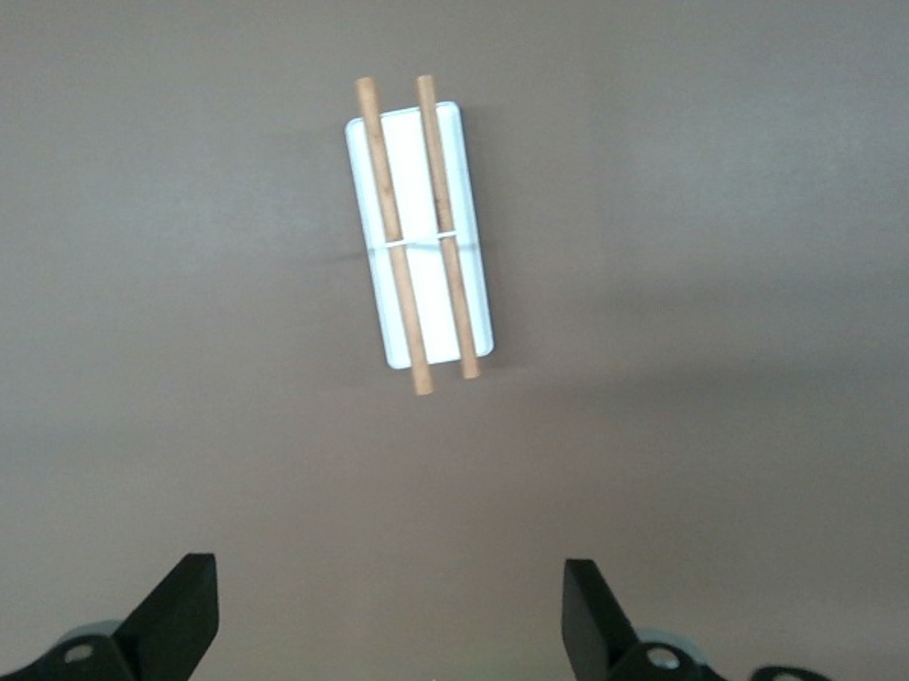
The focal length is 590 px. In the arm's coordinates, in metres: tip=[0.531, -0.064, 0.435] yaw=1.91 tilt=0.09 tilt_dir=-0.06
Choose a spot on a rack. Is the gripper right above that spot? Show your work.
Rack: pixel (421, 231)
Spot straight below the gripper: (429, 380)
Gap right in the image ≈ -0.010 m
Gap up in the image ≈ 0.125 m
Image right, in the arm's axes = (cos(yaw), sin(yaw)) = (cos(1.91), sin(1.91)) = (-0.333, 0.943)
Image up, in the arm's axes = (-sin(yaw), cos(yaw)) = (-0.943, -0.333)
Move = gap right × image right + gap up × image up = -0.010 × (-0.333, 0.943) + 0.125 × (-0.943, -0.333) = (-0.115, -0.051) m
Target = tip + move = (0.531, -0.064) + (-0.115, -0.051) = (0.416, -0.115) m
Length of the move = √((-0.115)² + (-0.051)²) = 0.126 m
Lined up (within 0.02 m)? 0.126 ≥ 0.02, so no
